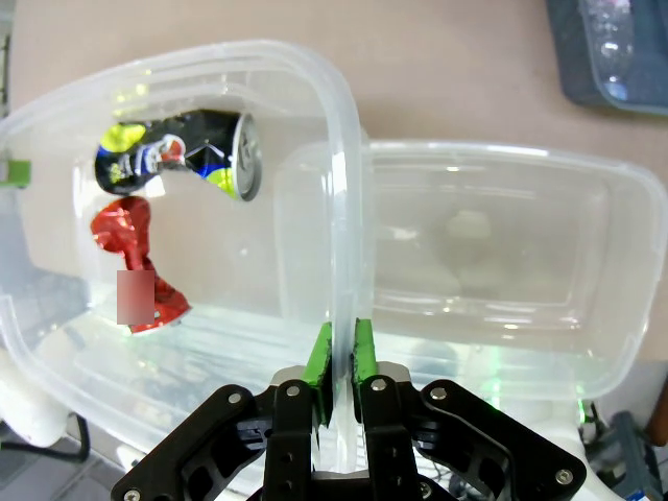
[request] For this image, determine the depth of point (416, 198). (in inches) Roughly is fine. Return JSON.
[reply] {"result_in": 15}
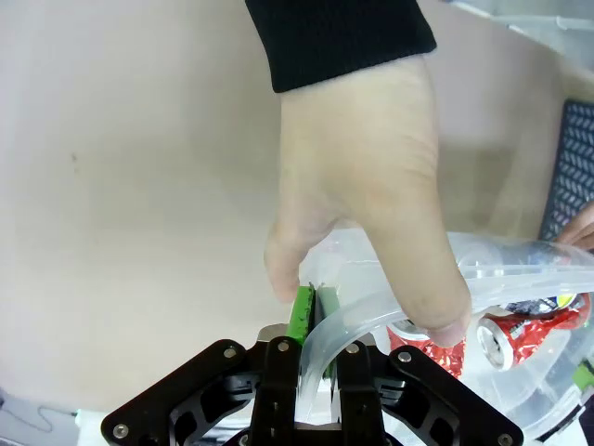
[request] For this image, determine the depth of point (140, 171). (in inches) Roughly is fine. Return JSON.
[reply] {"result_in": 11}
